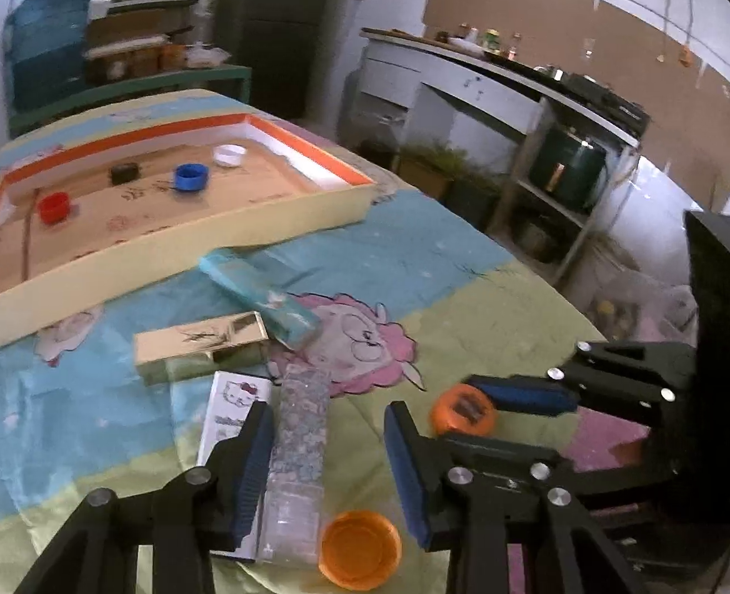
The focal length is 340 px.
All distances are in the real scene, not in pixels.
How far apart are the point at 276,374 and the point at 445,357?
3.63 inches

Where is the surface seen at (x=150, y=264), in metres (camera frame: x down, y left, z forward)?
(-0.020, 0.117, 0.160)

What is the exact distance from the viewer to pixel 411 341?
18.6 cm

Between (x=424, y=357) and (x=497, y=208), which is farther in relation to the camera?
(x=497, y=208)

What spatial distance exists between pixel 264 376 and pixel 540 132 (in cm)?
124.4

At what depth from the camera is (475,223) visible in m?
1.275

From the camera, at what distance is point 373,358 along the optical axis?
0.171 metres

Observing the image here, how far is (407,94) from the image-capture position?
1.241 m

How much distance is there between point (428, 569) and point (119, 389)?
0.153m

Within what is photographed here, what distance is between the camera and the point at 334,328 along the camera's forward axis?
178mm

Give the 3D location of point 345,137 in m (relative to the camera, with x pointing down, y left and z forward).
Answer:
(-0.803, 0.080, 1.583)

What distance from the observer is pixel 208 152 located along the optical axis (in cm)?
31.0

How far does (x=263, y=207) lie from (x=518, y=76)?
111.9 centimetres

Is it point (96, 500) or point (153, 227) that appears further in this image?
point (153, 227)

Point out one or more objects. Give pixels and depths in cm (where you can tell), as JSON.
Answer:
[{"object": "upturned orange cap", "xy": [359, 549], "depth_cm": 9.8}, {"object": "clear tube", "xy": [299, 457]}]

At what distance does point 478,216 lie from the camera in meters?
1.254

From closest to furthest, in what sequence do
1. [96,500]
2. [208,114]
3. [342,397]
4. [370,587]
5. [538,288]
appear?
[96,500] → [370,587] → [342,397] → [538,288] → [208,114]

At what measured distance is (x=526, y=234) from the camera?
1.199 metres
